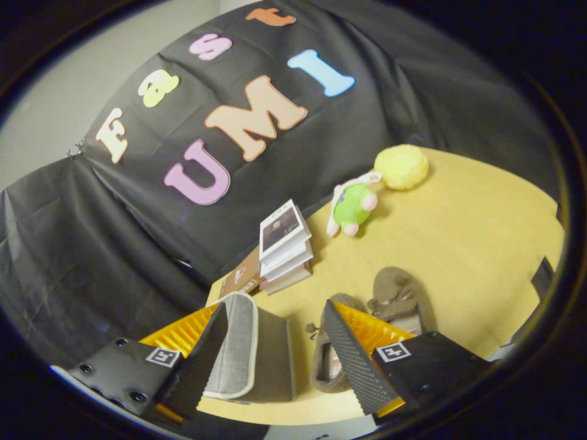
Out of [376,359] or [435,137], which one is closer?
[376,359]

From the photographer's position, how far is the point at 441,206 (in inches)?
15.81

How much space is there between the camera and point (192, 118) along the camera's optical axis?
0.750 meters

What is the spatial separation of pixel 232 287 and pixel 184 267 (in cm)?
56.4

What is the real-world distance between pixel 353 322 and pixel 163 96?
3.925ft

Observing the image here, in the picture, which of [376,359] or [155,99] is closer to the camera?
[376,359]

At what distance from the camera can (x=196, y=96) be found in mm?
691

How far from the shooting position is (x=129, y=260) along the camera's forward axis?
77.3 cm

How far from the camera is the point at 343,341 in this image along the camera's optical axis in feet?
0.307

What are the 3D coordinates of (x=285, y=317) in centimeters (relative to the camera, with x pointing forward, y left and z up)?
(45.4, 1.5, -28.4)

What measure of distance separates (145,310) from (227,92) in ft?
3.992

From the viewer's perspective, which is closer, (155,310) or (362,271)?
(362,271)

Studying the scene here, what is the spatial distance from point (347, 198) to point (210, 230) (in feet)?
2.603

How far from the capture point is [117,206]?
0.827 metres

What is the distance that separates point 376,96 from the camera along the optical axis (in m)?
0.658

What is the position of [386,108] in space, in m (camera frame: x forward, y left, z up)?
(0.686, -0.423, 0.567)

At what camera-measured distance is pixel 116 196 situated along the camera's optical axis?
858mm
